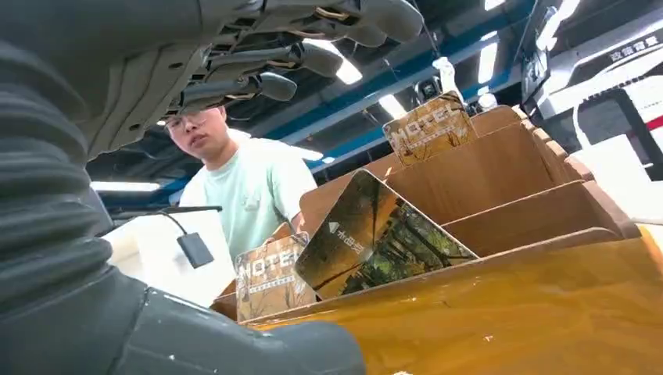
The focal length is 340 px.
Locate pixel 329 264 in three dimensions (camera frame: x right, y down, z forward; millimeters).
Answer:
(-1, 31, 138)

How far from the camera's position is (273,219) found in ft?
3.300

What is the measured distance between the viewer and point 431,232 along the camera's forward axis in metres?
0.118

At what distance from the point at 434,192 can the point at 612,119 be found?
1.280 m

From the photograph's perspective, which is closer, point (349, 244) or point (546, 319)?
point (546, 319)

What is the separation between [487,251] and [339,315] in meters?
0.064

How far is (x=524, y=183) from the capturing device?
0.207 meters

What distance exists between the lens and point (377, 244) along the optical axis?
0.128 m

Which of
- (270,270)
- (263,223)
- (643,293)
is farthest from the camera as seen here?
(263,223)

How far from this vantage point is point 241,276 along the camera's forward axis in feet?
0.647

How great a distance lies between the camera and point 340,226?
0.135 metres

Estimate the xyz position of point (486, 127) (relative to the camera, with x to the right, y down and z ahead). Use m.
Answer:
(0.107, -0.043, 0.235)

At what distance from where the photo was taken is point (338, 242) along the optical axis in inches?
5.34

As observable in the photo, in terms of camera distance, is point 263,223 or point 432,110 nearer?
point 432,110

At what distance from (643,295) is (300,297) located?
0.433 ft

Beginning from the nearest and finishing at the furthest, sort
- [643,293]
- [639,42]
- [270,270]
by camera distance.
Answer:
[643,293] < [270,270] < [639,42]

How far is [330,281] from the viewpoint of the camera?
0.454ft

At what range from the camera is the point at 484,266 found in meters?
0.106

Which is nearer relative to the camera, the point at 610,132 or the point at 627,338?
the point at 627,338

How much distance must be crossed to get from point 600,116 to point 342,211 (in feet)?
4.617

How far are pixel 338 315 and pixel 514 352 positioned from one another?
0.059 meters

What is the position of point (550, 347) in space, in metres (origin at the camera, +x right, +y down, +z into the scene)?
(0.063, 0.046, 0.097)

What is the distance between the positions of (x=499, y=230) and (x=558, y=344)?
45mm
